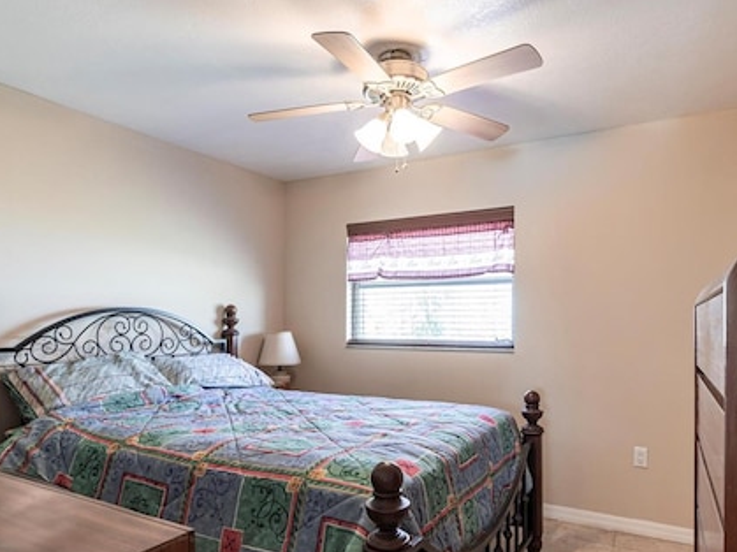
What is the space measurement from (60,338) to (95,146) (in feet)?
3.80

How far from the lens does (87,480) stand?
2081 millimetres

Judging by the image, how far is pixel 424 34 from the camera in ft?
7.09

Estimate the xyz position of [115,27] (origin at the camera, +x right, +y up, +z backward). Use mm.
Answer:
(-1030, 1011, -2199)

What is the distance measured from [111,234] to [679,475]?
12.2 ft

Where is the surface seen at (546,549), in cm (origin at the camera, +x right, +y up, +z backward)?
(101, -155, -282)

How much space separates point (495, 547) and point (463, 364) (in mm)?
1501

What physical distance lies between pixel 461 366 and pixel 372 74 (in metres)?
2.25

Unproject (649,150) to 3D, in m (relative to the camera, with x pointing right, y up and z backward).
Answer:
(1.71, 0.76, -3.11)

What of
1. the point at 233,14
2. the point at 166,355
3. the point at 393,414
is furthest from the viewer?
the point at 166,355

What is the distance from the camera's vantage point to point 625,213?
3168mm

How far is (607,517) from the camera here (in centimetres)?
309

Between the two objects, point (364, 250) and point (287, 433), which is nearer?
point (287, 433)

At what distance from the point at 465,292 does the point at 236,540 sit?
99.7 inches

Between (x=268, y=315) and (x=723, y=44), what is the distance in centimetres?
348

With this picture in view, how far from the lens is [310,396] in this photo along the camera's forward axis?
3189 mm

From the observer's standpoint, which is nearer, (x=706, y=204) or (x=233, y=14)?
(x=233, y=14)

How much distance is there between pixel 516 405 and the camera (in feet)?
11.3

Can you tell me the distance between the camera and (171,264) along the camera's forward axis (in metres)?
3.61

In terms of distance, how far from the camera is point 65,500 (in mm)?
981

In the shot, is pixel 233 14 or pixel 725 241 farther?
pixel 725 241

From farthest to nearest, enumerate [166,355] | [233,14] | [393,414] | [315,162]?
1. [315,162]
2. [166,355]
3. [393,414]
4. [233,14]

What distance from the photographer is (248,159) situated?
3980 millimetres
